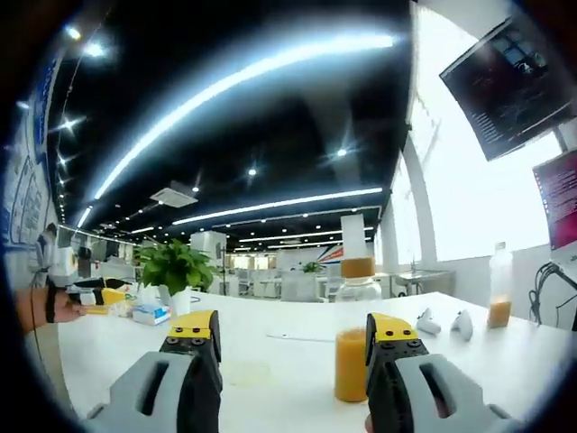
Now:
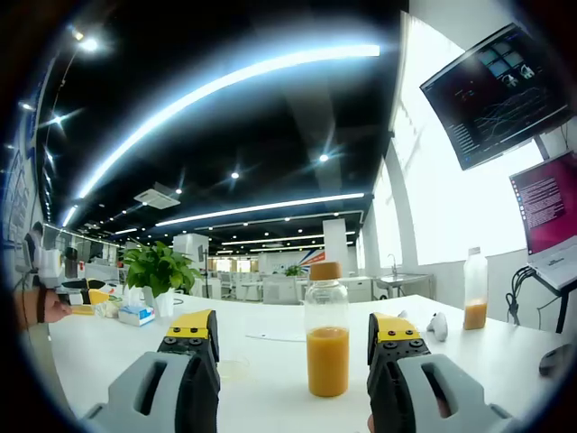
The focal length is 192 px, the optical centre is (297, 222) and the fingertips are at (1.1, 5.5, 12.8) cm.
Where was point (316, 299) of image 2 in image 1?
[343, 297]
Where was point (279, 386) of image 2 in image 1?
[299, 389]
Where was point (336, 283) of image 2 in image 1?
[370, 281]
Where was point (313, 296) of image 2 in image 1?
[341, 294]
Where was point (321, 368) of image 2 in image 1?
[349, 371]
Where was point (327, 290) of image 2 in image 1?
[357, 288]
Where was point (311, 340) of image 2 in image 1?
[339, 340]
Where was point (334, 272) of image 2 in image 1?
[368, 270]
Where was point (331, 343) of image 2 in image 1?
[360, 343]
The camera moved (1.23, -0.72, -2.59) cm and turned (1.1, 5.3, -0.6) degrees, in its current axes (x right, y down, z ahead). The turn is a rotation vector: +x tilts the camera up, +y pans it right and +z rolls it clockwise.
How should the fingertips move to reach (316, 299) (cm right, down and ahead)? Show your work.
In image 1: (343, 297)
Lens distortion: too large to triangulate
Estimated depth ~ 25.5 cm
Right of the camera ~ 2.7 cm
Down from the camera ~ 10.8 cm
From the fingertips = (right, down, depth) - fingertips = (2.7, 10.8, 25.5) - (1.1, 5.5, 12.8) = (1.6, 5.3, 12.7) cm
Is that point where the fingertips would close? no
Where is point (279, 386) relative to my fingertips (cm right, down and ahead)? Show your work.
In image 1: (299, 389)
Lens distortion: too large to triangulate
Estimated depth ~ 23.9 cm
Right of the camera ~ -3.0 cm
Down from the camera ~ 28.2 cm
From the fingertips = (right, down, depth) - fingertips = (-3.0, 28.2, 23.9) - (1.1, 5.5, 12.8) = (-4.1, 22.7, 11.1) cm
Is that point where the fingertips would close? no
